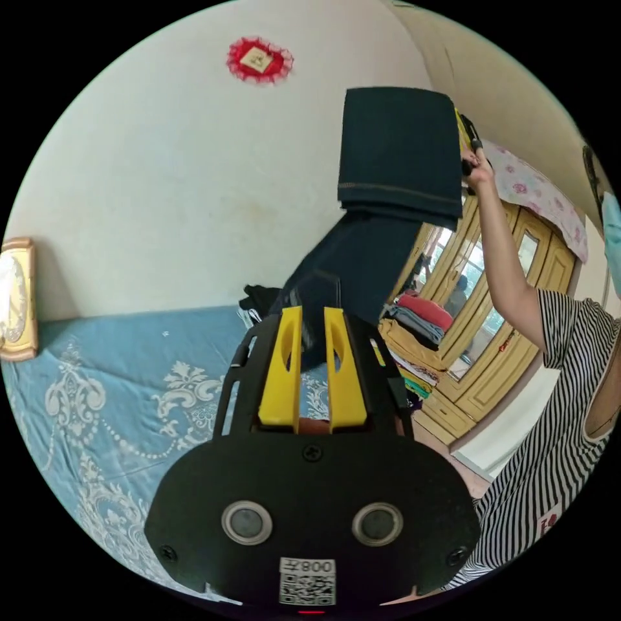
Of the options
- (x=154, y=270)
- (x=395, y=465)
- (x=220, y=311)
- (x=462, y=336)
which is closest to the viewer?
(x=395, y=465)

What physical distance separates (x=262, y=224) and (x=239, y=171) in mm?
297

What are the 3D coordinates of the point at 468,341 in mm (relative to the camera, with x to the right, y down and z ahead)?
(1525, 262, 1406)

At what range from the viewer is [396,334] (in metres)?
0.852

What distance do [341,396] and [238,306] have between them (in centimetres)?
105.0

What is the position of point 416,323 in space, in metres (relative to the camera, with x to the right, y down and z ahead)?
(0.720, 0.054, 1.165)

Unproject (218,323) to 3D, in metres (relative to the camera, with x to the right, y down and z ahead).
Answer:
(-0.478, 0.041, 0.834)

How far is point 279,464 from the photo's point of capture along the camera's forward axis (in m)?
0.044

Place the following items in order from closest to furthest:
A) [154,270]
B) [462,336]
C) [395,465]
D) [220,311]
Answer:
1. [395,465]
2. [154,270]
3. [220,311]
4. [462,336]

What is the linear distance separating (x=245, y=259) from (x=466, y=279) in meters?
1.925

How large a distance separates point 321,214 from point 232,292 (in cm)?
73.5

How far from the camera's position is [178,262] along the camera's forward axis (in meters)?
0.656

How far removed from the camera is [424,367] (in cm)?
77.3

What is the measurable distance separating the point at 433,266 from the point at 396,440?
2018mm

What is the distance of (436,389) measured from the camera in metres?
1.545

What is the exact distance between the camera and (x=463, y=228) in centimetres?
128.9

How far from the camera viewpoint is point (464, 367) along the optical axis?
56.58 inches

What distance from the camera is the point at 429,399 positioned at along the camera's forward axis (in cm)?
161.4

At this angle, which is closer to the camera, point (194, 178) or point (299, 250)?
point (194, 178)

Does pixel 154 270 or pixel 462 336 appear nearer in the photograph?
pixel 154 270

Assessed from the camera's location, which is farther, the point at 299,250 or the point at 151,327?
the point at 299,250

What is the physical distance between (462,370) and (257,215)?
2.202 metres

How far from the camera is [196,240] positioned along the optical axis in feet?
2.179
